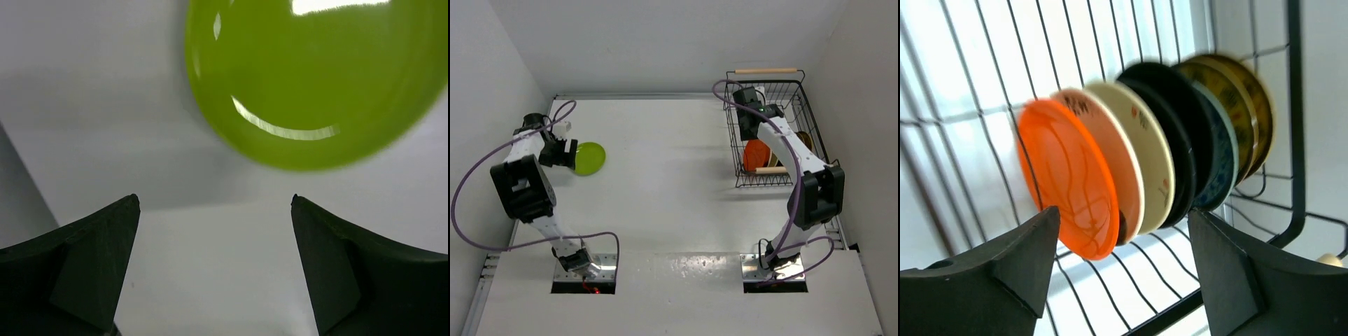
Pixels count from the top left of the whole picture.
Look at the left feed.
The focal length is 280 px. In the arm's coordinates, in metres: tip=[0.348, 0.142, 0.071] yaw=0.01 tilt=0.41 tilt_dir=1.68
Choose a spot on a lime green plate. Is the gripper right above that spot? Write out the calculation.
Lime green plate: at (315, 84)
Where the gripper would land: (220, 158)
Gap right in the picture ~ 0.061 m
Gap up in the picture ~ 0.053 m
Picture right, in the arm's axes = (cos(yaw), sin(yaw)) = (cos(0.01), sin(0.01)) = (1.000, 0.010)
Picture up, in the arm's axes = (-sin(yaw), cos(yaw)) = (-0.010, 1.000)
Move = gap right * picture right + gap up * picture up = 0.061 * (1.000, 0.010) + 0.053 * (-0.010, 1.000) = (0.060, 0.054) m
Goal = tip + move = (0.348, 0.142) + (0.060, 0.054) = (0.408, 0.196) m
Distance to move = sqrt(0.060**2 + 0.054**2) = 0.081 m
Lined up (within 0.02 m)? 0.081 >= 0.02, so no
